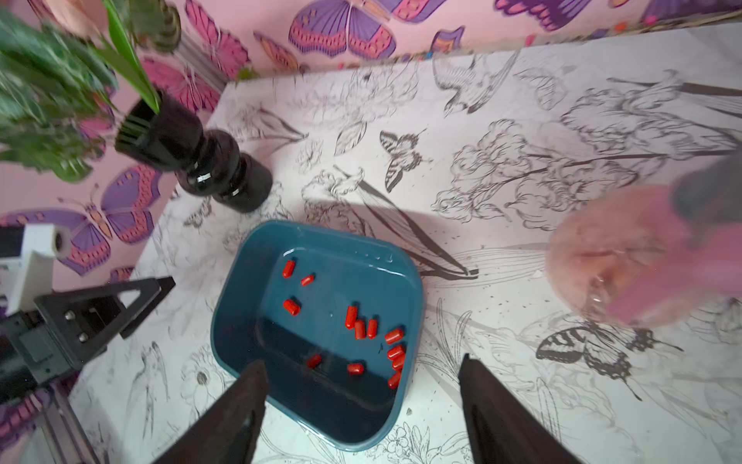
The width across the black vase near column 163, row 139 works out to 8.7 cm.
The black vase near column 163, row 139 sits 31.0 cm from the camera.
